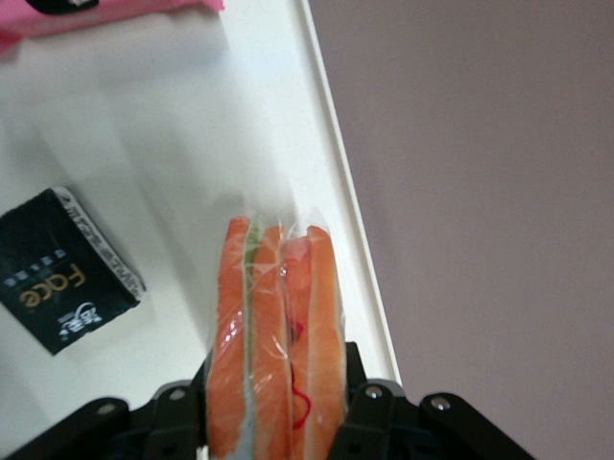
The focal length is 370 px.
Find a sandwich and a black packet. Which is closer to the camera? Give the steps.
Sandwich: at (274, 331), depth ~ 12.4 cm
Black packet: at (65, 269), depth ~ 18.3 cm
Depths: 12.4 < 18.3
Closer: sandwich
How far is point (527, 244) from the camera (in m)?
0.266
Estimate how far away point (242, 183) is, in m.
0.217
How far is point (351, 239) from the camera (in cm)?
23.7
